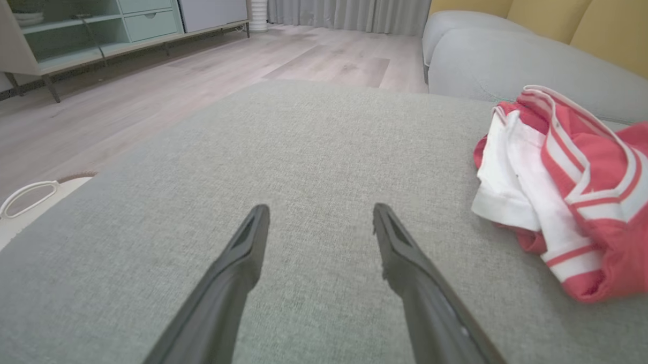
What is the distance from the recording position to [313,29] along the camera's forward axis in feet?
10.815

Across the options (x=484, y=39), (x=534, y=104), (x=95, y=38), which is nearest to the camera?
(x=534, y=104)

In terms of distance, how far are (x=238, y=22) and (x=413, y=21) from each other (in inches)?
80.09

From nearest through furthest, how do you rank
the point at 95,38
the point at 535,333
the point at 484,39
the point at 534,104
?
the point at 535,333 → the point at 534,104 → the point at 484,39 → the point at 95,38

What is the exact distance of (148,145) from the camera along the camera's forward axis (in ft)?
0.928

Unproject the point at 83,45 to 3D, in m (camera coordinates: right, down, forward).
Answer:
(-1.334, -0.761, 1.395)

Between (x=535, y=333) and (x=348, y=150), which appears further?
(x=348, y=150)

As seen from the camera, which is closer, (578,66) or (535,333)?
(535,333)

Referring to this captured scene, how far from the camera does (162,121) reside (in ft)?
3.661

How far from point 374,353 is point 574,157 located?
0.601 feet

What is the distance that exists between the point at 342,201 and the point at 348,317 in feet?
0.280

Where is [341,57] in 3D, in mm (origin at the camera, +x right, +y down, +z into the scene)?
(146, -1015, 2169)

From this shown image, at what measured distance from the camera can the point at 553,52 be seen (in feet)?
2.709

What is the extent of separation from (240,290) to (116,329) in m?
0.118

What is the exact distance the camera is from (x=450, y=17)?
68.66 inches

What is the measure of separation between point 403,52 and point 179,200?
2.711 m

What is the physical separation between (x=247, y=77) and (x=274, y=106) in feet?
4.790

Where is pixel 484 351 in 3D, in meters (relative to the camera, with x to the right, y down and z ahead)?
(0.033, 0.035, 0.052)

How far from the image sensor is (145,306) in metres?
0.143

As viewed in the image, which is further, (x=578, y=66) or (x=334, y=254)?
(x=578, y=66)

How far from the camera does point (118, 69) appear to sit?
66.69 inches

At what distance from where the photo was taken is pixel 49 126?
1053mm

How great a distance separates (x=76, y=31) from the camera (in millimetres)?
1346
